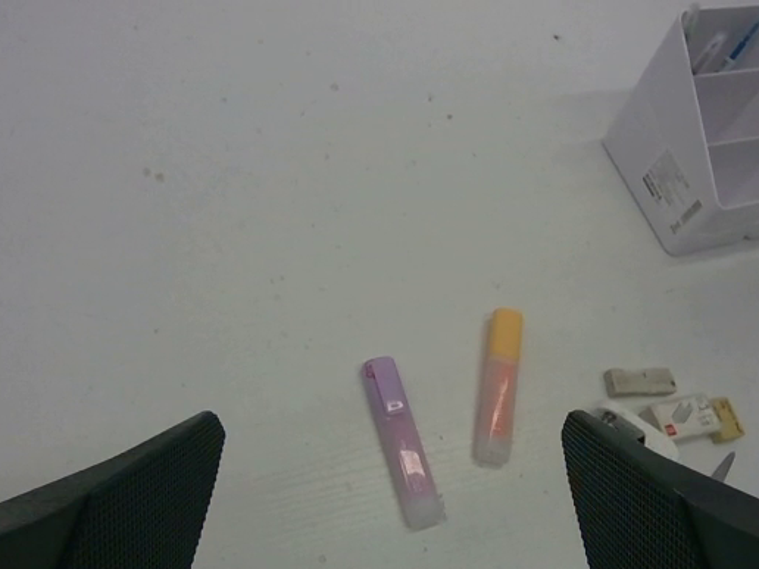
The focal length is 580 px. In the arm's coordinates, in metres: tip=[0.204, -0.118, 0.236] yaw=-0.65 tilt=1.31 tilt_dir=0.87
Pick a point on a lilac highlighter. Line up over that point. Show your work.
Lilac highlighter: pixel (422, 506)
Spot straight below the gripper: (331, 563)
Gap right in the image ≈ 0.056 m
Gap up in the image ≈ 0.036 m
Image right, in the arm's axes = (cos(yaw), sin(yaw)) = (cos(-0.65), sin(-0.65)) = (0.796, -0.605)
Image up, in the arm's axes = (-sin(yaw), cos(yaw)) = (0.605, 0.796)
Move = gap right * image right + gap up * image up = 0.056 * (0.796, -0.605) + 0.036 * (0.605, 0.796) = (0.066, -0.005) m
Goal = tip + move = (0.204, -0.118) + (0.066, -0.005) = (0.270, -0.123) m
Distance to move = sqrt(0.066^2 + (-0.005)^2) = 0.066 m
Lined up to begin with (within 0.02 m)? 0.066 >= 0.02, so no
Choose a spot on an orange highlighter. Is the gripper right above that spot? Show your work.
Orange highlighter: pixel (500, 371)
Spot straight below the gripper: (331, 563)
Gap right in the image ≈ 0.112 m
Gap up in the image ≈ 0.133 m
Image right, in the arm's axes = (cos(yaw), sin(yaw)) = (cos(-0.65), sin(-0.65)) = (0.796, -0.605)
Image up, in the arm's axes = (-sin(yaw), cos(yaw)) = (0.605, 0.796)
Move = gap right * image right + gap up * image up = 0.112 * (0.796, -0.605) + 0.133 * (0.605, 0.796) = (0.170, 0.038) m
Goal = tip + move = (0.204, -0.118) + (0.170, 0.038) = (0.374, -0.080) m
Distance to move = sqrt(0.170^2 + 0.038^2) = 0.174 m
Lined up (within 0.02 m)? 0.174 >= 0.02, so no
